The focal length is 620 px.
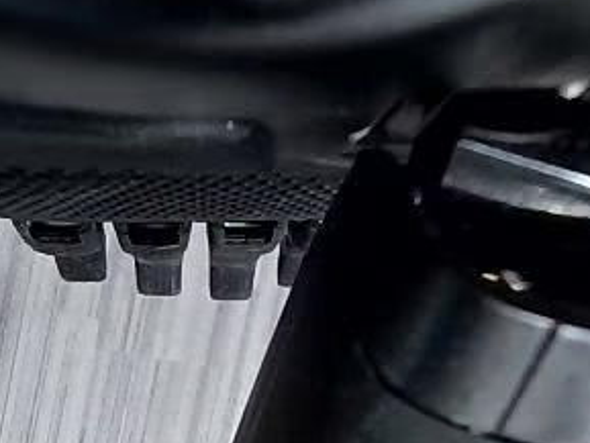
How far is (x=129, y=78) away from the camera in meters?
0.059

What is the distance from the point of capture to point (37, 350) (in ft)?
2.558

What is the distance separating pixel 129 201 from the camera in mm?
92

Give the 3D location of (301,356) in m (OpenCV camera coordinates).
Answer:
(0.001, 0.017, 0.076)

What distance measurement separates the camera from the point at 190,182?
0.278 ft

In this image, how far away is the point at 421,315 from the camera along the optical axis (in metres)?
0.065

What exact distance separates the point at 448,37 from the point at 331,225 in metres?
0.024

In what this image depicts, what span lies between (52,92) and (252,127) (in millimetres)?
20

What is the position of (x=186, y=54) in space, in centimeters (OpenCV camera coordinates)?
(-1.0, -1.4, 5.8)

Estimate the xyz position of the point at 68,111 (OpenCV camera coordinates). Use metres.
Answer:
(-0.023, -0.011, 0.063)

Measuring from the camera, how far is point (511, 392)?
6.4 centimetres

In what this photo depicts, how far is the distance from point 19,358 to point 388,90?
803 mm

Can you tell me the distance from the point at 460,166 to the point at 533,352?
20 mm

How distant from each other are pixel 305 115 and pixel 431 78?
12mm

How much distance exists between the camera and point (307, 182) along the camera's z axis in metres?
0.088

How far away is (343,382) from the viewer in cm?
7.1

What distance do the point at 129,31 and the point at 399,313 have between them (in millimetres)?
38

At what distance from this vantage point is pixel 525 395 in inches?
2.53
